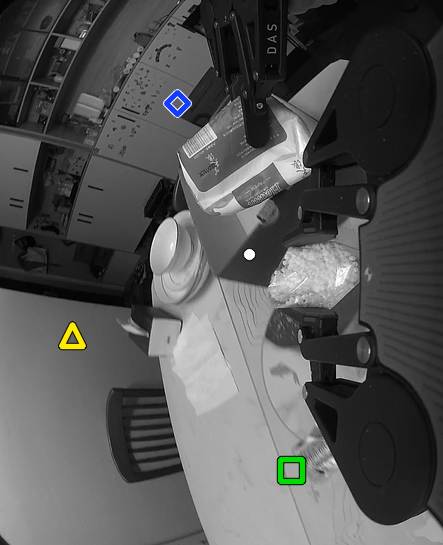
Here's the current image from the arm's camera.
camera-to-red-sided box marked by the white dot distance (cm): 29.4
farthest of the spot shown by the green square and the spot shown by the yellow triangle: spot shown by the yellow triangle
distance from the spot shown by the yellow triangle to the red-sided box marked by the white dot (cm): 116.2
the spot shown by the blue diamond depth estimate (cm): 155.6
